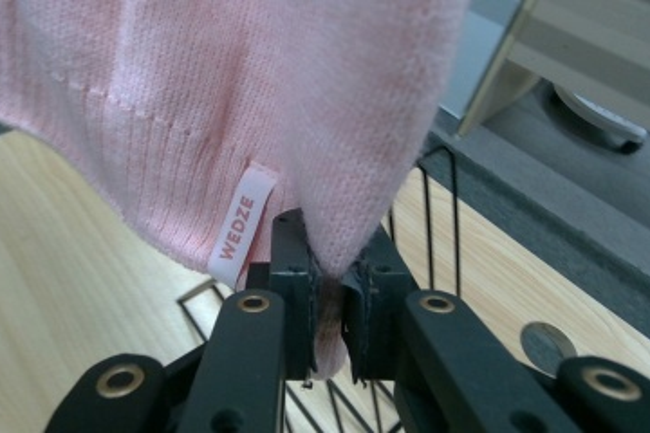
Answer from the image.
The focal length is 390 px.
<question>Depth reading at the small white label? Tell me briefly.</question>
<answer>131 millimeters or so.</answer>
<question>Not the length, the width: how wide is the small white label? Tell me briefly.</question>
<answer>Roughly 12 millimeters.</answer>
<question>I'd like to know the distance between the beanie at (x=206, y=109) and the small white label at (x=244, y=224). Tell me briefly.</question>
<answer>About 39 millimeters.</answer>
